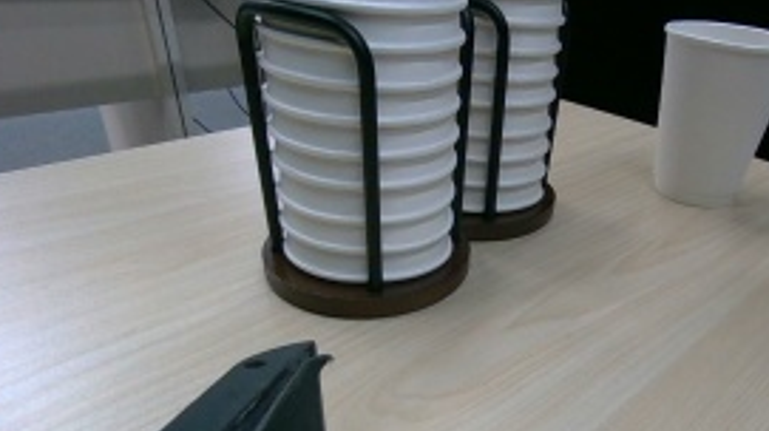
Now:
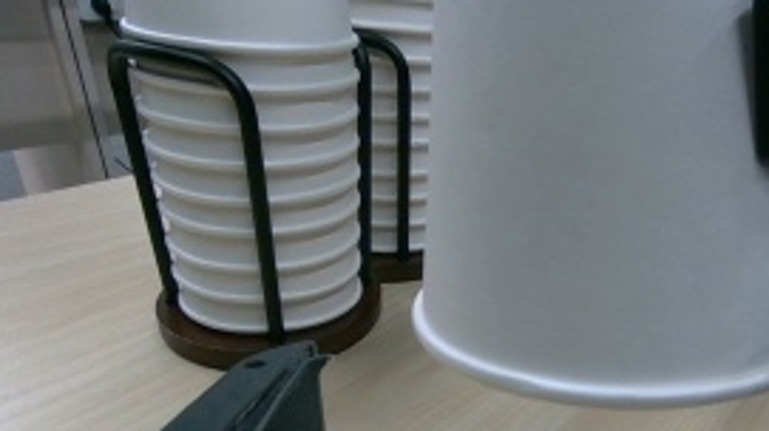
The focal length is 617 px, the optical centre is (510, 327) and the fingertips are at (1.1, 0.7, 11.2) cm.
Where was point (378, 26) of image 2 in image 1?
out of view
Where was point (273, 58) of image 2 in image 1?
[392, 17]
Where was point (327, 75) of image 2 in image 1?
[438, 35]
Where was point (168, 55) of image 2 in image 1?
[295, 12]
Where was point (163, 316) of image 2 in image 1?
[268, 262]
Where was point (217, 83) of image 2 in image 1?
[340, 40]
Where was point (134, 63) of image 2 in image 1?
[261, 20]
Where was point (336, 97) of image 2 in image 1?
[444, 57]
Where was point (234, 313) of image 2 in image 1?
[337, 262]
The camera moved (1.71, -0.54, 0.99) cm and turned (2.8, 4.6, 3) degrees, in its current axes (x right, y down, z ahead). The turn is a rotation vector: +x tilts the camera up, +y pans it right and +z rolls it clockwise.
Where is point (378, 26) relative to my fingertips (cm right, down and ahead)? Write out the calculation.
Match in image 1: out of view, so can't triangulate
Depth by eye: about 28.6 cm
Right of the camera: about -6.2 cm
Down from the camera: about -14.1 cm
From the fingertips = (right, down, depth) - fingertips = (-6.2, -14.1, 28.6) - (1.1, 0.7, 11.2) = (-7.3, -14.8, 17.4) cm
If I closed now, would that point be between the fingertips? no
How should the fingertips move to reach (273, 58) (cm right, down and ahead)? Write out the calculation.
Match in image 1: (392, 17)
Lens distortion: small
With the camera's turn undone = (392, 17) rotated by (-2.8, -4.6, -3) degrees = (328, 56)
Parallax in x = 328 - 273 = 55 px
Pixels from centre = 328 - 510 = -182 px
Depth = (focal length * move right - pixels from centre * move ahead) / parallax = (617 * 1.71 - (-182) * 0.99) / 55 = (1055.07 - (-180.18)) / 55 = 1235.25 / 55 = 22.5 cm
Right of the camera = (x - centre x) * depth / focal length = (273 - 510) * 22.5 / 617 = -8.6 cm
Down from the camera = (y - centre y) * depth / focal length = (58 - 327) * 22.5 / 617 = -9.8 cm
From the fingertips = (right, down, depth) - fingertips = (-8.6, -9.8, 22.5) - (1.1, 0.7, 11.2) = (-9.7, -10.5, 11.3) cm
If I closed now, would that point be between the fingertips? no
